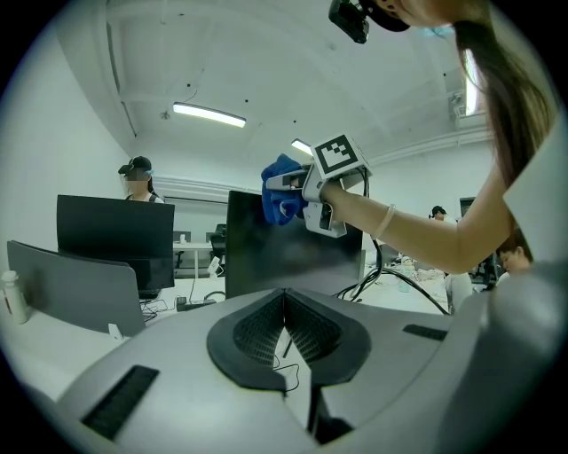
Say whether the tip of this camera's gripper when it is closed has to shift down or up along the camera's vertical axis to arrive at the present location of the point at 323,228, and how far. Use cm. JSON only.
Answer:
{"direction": "up", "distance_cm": 4.7}

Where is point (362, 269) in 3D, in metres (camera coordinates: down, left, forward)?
(0.315, -0.568, 0.840)

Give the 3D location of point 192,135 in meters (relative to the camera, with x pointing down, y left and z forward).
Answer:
(-2.082, 2.085, 2.430)

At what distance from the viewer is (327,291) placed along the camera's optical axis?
1.528ft

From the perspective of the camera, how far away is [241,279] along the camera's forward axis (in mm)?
299

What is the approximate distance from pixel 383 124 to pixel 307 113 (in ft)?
5.52

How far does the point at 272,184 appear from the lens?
0.28 m

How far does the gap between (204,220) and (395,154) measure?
4691 mm

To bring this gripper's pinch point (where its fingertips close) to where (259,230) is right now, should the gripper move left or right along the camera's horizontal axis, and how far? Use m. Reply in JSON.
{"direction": "left", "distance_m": 0.062}

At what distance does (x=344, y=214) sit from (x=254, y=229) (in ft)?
0.66

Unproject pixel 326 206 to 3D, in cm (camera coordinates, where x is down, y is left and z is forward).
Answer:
(-3.2, -7.6, 22.5)

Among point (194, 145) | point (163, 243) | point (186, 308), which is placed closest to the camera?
point (186, 308)

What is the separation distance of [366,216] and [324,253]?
27.3 cm

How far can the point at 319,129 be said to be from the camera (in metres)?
2.60

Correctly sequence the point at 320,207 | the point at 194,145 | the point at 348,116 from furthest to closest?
the point at 194,145, the point at 348,116, the point at 320,207

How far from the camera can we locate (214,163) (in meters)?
2.90

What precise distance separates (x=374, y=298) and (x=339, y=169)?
79.0 cm

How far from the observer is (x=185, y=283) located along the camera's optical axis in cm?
72.0

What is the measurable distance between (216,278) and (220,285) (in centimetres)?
11.9

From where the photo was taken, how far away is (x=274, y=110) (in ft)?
7.01

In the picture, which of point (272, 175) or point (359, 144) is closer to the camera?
point (272, 175)

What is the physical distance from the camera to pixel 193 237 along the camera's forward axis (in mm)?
2837

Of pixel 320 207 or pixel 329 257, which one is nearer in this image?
pixel 320 207

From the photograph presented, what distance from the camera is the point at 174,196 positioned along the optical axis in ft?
8.54

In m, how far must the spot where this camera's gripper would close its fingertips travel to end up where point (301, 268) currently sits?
0.30

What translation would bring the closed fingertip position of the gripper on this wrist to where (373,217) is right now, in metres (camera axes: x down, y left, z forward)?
(-0.065, -0.138, 0.081)

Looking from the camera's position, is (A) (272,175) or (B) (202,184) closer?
(A) (272,175)
